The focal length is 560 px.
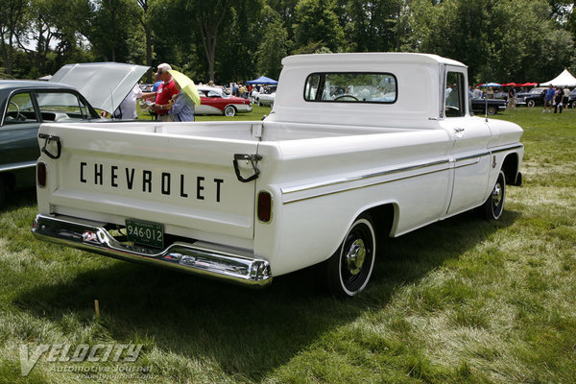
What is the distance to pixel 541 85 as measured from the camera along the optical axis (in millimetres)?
45031

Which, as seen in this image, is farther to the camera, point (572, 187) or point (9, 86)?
point (572, 187)

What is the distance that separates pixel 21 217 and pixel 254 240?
4005 millimetres

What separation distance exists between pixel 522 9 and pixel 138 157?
53.1 meters

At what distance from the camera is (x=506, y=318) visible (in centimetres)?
375

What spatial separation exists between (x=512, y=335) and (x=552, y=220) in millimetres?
3400

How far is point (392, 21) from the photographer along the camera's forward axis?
65438 millimetres

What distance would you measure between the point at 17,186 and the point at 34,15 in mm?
63141

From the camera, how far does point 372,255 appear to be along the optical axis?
423cm

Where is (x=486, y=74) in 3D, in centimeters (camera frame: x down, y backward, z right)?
(-999, -4766, 1685)

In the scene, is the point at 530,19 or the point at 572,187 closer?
the point at 572,187

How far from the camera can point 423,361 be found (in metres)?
3.11

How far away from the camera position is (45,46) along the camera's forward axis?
68250 millimetres

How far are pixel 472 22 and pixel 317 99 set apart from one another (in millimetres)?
44290

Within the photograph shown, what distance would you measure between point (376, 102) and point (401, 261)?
1614 millimetres

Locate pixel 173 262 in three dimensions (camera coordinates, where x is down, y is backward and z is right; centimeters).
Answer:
(41, -328, -67)

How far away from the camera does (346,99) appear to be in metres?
5.70

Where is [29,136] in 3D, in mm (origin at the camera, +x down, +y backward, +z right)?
(-647, -6574, -3033)

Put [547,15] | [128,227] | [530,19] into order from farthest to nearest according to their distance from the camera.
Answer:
1. [547,15]
2. [530,19]
3. [128,227]

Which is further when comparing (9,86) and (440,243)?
(9,86)

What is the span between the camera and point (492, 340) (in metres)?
3.42

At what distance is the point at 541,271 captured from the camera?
15.5 ft

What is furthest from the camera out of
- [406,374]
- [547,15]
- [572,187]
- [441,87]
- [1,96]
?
[547,15]
